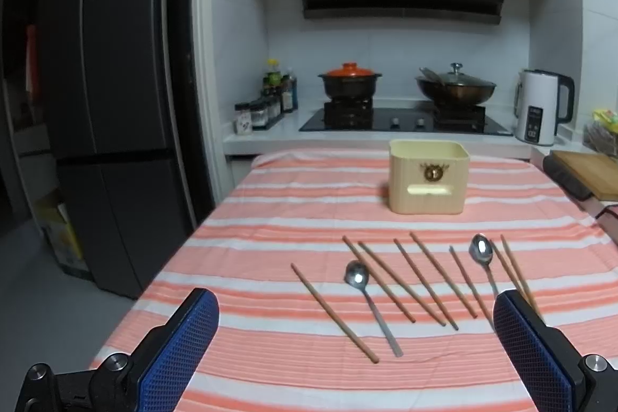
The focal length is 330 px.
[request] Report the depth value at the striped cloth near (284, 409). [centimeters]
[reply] Around 28.7 cm.
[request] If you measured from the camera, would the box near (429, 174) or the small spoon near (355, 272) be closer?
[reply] Should be the small spoon.
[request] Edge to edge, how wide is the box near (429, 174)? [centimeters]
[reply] Something like 16.1 cm.
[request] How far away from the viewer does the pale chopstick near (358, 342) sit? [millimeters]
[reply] Estimated at 378 mm.
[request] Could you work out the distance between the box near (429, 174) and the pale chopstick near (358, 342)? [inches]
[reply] Roughly 14.7 in.
